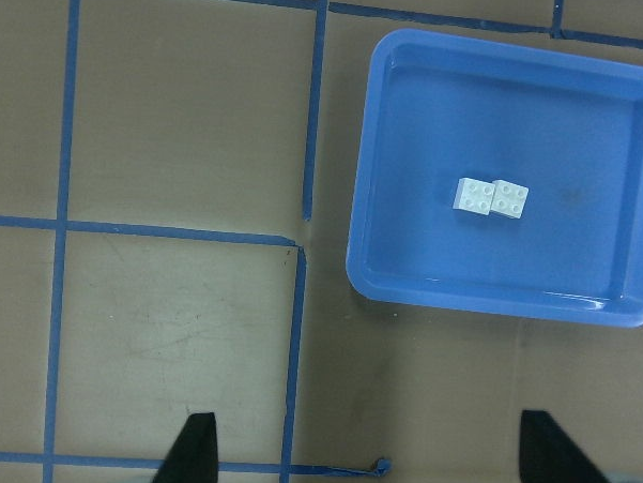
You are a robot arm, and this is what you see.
- What's the 3D distance point (128, 46) to point (194, 214)? I need it in centimetres. Answer in JSON.
- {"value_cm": 17.7}
- How far is point (128, 46) from where the picture was taken? I need it in centimetres. Answer in JSON.
- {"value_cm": 49.4}
- Checking: how far is point (563, 69) from my camera right now? I need it in centimetres. Answer in JSON.
- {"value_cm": 49.0}
- From this vantage point, how far off is point (504, 219)? I need it in centimetres. Answer in JSON.
- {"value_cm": 52.3}
- please estimate depth for point (560, 34)
I need it in centimetres. Answer in JSON.
- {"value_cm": 51.7}
- 79 cm — is point (292, 411) closer than that to the camera? Answer in JSON.
- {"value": true}
- Guess how far point (194, 214) is from the lens. I need it in centimetres. Answer in JSON.
- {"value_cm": 50.7}
- If I'm looking through this camera, how far away is point (553, 27)? I need it in centimetres. Answer in JSON.
- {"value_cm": 51.6}
